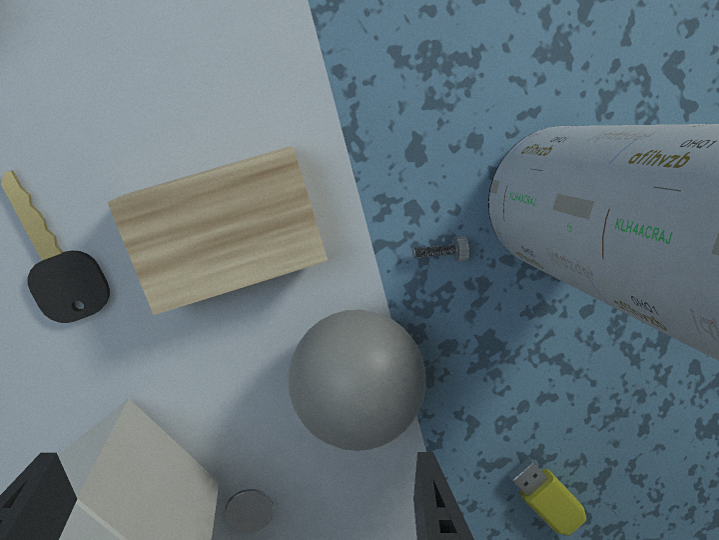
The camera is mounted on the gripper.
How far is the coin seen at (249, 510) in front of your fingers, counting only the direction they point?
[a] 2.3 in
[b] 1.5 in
a
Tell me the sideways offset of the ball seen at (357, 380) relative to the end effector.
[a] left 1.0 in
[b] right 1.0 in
b
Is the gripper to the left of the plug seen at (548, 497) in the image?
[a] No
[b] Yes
b
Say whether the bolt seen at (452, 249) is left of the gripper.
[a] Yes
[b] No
b
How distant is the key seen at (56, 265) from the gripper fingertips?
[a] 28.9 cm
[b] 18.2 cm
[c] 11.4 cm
c
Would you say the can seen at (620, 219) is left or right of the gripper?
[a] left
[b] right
b
